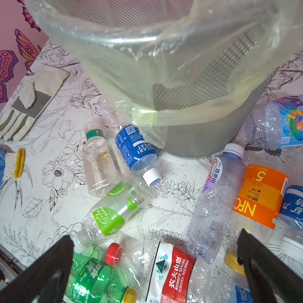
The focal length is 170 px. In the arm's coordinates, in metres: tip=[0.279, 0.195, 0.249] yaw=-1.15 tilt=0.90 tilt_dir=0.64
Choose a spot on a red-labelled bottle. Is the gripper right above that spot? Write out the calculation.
Red-labelled bottle: at (168, 273)
Going straight down, the gripper lands at: (188, 234)
Gap right in the image ≈ -0.033 m
Gap up in the image ≈ -0.052 m
Image right, in the arm's axes = (cos(yaw), sin(yaw)) = (cos(-1.15), sin(-1.15)) = (0.408, -0.913)
Image up, in the arm's axes = (-sin(yaw), cos(yaw)) = (0.913, 0.408)
Move = gap right × image right + gap up × image up = -0.033 × (0.408, -0.913) + (-0.052) × (0.913, 0.408) = (-0.061, 0.009) m
Goal = tip + move = (0.279, 0.195) + (-0.061, 0.009) = (0.218, 0.204) m
Length of the move = √((-0.061)² + 0.009²) = 0.062 m
Lined up (within 0.02 m)? 0.062 ≥ 0.02, so no
